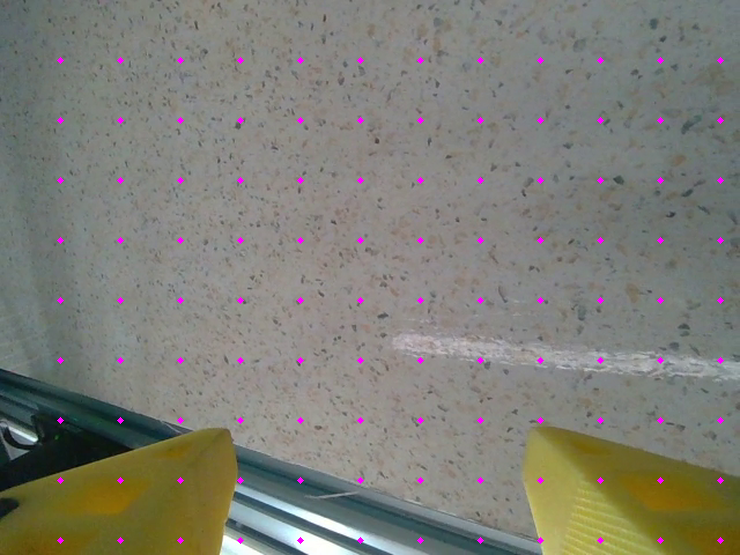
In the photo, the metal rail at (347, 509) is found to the left of the gripper.
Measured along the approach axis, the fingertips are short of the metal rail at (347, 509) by 103 mm.
